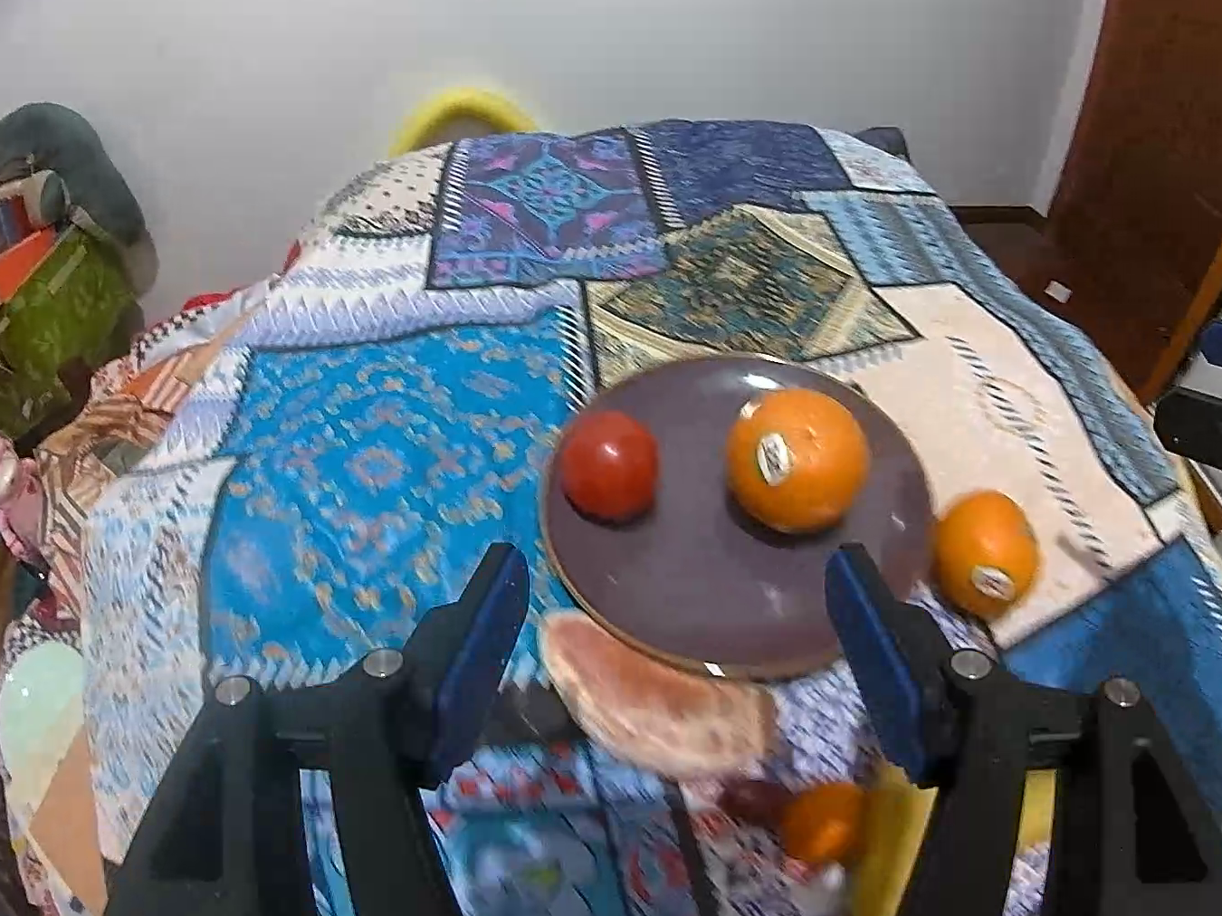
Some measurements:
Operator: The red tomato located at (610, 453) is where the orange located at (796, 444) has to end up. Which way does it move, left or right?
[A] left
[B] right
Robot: [A] left
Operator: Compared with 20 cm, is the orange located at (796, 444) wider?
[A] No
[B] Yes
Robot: [A] No
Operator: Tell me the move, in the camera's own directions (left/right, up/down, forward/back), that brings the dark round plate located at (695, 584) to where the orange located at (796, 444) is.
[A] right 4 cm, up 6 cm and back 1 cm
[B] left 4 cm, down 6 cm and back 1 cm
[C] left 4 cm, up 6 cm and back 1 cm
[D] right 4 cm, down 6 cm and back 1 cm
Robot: [A] right 4 cm, up 6 cm and back 1 cm
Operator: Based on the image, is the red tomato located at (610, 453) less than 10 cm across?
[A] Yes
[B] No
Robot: [A] Yes
